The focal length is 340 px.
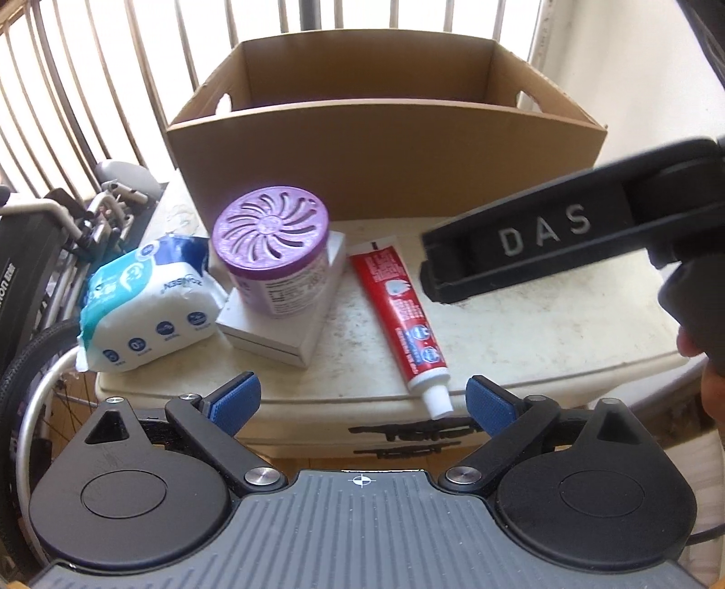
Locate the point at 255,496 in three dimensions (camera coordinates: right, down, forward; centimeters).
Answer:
(-2.2, 3.8, 5.5)

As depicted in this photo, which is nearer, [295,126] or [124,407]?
[124,407]

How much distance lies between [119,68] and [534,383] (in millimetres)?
965

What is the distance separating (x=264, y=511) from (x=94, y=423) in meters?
0.06

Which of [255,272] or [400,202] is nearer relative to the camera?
[255,272]

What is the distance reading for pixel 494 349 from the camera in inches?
8.93

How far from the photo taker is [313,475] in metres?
0.06

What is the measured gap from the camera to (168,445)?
7.9 centimetres

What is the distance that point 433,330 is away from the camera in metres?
0.23

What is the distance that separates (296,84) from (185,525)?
478 mm

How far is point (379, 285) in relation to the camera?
23.9cm

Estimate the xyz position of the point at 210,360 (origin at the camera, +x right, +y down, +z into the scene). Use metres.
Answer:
(-0.110, 0.042, 0.218)

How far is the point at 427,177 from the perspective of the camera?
0.26 m

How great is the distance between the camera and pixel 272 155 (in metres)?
0.22

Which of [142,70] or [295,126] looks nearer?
[295,126]

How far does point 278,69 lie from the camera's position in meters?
0.36

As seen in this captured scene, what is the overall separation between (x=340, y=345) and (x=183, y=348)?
11.7 cm
